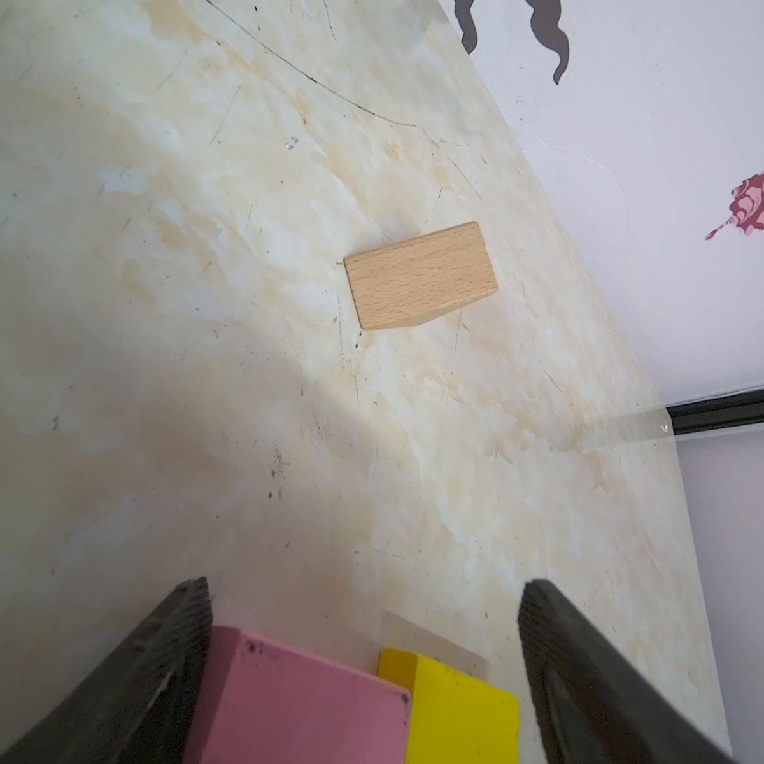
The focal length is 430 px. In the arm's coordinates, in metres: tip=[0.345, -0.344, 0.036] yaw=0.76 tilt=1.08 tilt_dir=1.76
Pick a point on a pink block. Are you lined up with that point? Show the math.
Pink block: pixel (355, 722)
Spot straight below the gripper: (280, 597)
Error right in the picture ≈ 0.012 m
Error up in the picture ≈ -0.025 m
Picture right, in the arm's axes = (cos(yaw), sin(yaw)) = (cos(0.76), sin(0.76)) = (0.725, 0.689)
Picture up, in the arm's axes = (-sin(yaw), cos(yaw)) = (-0.689, 0.725)
Move = error right × picture right + error up × picture up = 0.012 × (0.725, 0.689) + (-0.025) × (-0.689, 0.725) = (0.026, -0.010) m
Goal = tip + move = (0.345, -0.344) + (0.026, -0.010) = (0.371, -0.354) m
Length of the move = √(0.026² + (-0.010)²) = 0.028 m
Lined up (within 0.02 m)? 0.028 ≥ 0.02, so no
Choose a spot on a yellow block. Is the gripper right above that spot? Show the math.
Yellow block: pixel (465, 717)
Spot straight below the gripper: (280, 597)
Error right in the picture ≈ 0.062 m
Error up in the picture ≈ -0.036 m
Picture right, in the arm's axes = (cos(yaw), sin(yaw)) = (cos(0.76), sin(0.76)) = (0.725, 0.689)
Picture up, in the arm's axes = (-sin(yaw), cos(yaw)) = (-0.689, 0.725)
Move = error right × picture right + error up × picture up = 0.062 × (0.725, 0.689) + (-0.036) × (-0.689, 0.725) = (0.070, 0.017) m
Goal = tip + move = (0.345, -0.344) + (0.070, 0.017) = (0.415, -0.327) m
Length of the move = √(0.070² + 0.017²) = 0.072 m
Lined up (within 0.02 m)? 0.072 ≥ 0.02, so no
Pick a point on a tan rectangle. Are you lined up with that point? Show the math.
Tan rectangle: pixel (423, 277)
Spot straight below the gripper: (280, 597)
Error right in the picture ≈ 0.045 m
Error up in the picture ≈ 0.104 m
Picture right, in the arm's axes = (cos(yaw), sin(yaw)) = (cos(0.76), sin(0.76)) = (0.725, 0.689)
Picture up, in the arm's axes = (-sin(yaw), cos(yaw)) = (-0.689, 0.725)
Move = error right × picture right + error up × picture up = 0.045 × (0.725, 0.689) + 0.104 × (-0.689, 0.725) = (-0.039, 0.106) m
Goal = tip + move = (0.345, -0.344) + (-0.039, 0.106) = (0.306, -0.238) m
Length of the move = √((-0.039)² + 0.106²) = 0.113 m
Lined up (within 0.02 m)? 0.113 ≥ 0.02, so no
